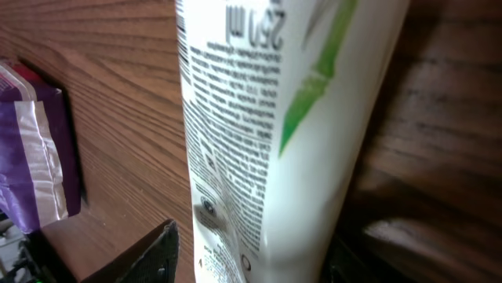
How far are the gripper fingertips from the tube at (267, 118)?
Approx. 5.7 centimetres.
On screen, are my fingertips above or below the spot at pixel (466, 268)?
Above.
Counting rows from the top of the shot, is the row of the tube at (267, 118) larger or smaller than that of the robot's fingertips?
Smaller.
